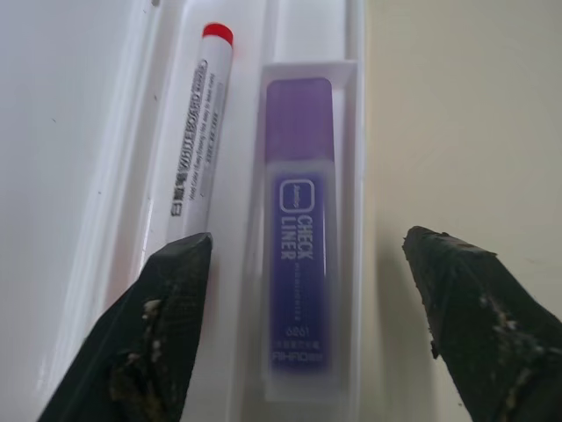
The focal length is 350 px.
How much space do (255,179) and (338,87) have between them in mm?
51

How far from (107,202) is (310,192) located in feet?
0.248

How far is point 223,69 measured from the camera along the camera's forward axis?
14.6cm

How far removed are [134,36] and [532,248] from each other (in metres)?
0.173

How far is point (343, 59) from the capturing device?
14.4 cm

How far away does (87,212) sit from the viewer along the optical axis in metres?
0.125

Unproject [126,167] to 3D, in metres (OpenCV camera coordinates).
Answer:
(-0.060, -0.017, 0.136)

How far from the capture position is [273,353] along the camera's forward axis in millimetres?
104

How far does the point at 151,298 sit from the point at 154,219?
7.2 cm

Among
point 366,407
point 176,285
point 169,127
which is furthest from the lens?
point 169,127

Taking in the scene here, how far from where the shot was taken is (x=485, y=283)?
0.068 m

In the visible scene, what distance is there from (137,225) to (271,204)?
0.177ft

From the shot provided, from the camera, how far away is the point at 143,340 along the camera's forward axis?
61 millimetres

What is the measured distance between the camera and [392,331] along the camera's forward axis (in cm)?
11.8

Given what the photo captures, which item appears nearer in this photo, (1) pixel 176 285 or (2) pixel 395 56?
(1) pixel 176 285

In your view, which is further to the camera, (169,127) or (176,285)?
(169,127)

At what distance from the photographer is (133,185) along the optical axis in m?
0.136

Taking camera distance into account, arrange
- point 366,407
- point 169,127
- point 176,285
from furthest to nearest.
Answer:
point 169,127, point 366,407, point 176,285

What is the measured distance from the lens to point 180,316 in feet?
0.247

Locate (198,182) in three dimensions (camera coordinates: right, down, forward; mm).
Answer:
(-32, -11, 134)

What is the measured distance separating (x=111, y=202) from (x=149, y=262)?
6.3 cm

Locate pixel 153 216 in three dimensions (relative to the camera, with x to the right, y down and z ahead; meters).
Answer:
(-0.050, 0.002, 0.135)
